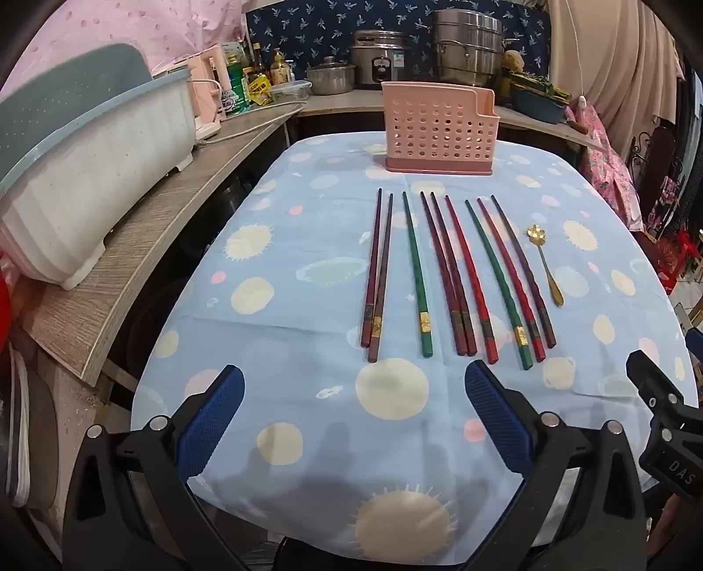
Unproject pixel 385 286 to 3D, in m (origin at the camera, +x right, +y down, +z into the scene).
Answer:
(0.032, 0.002, 0.255)

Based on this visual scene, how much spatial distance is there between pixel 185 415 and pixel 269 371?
0.142 metres

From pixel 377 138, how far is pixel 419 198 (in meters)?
0.271

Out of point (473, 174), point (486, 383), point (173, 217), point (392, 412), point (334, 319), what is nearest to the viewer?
point (486, 383)

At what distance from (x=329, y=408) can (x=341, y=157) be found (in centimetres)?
43.1

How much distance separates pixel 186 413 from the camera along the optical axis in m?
0.069

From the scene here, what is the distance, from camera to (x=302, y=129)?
800 mm

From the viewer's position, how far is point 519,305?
0.733 ft

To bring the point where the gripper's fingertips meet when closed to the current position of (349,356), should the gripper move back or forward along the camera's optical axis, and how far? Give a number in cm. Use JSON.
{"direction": "forward", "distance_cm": 8.0}

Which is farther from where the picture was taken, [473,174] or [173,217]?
[473,174]

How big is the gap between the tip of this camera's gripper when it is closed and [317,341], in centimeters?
9.7

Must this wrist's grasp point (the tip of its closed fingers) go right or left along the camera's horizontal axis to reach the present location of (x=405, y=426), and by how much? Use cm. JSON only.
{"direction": "right", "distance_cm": 3.8}

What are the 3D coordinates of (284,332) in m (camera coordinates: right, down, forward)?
(-0.060, 0.042, 0.231)

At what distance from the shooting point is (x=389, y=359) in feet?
0.676

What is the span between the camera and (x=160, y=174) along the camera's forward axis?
32.2 cm

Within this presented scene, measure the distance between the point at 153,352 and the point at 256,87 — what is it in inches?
41.86

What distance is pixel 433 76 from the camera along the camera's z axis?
0.777 m

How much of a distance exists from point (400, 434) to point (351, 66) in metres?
1.097

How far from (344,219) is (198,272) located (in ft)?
0.641

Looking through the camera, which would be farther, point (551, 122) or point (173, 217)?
point (551, 122)

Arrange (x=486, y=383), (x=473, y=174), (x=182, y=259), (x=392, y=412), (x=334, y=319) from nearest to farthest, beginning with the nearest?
(x=486, y=383)
(x=392, y=412)
(x=334, y=319)
(x=473, y=174)
(x=182, y=259)

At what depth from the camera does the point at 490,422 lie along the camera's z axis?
82mm

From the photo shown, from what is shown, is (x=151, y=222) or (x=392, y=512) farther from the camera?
(x=151, y=222)

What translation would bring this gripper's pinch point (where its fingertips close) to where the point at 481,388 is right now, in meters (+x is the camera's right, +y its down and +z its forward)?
(0.052, 0.007, -0.037)

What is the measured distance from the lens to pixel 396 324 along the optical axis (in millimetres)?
227

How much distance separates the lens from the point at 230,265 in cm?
29.5

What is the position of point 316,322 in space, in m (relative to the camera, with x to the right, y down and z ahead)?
(-0.032, 0.033, 0.235)
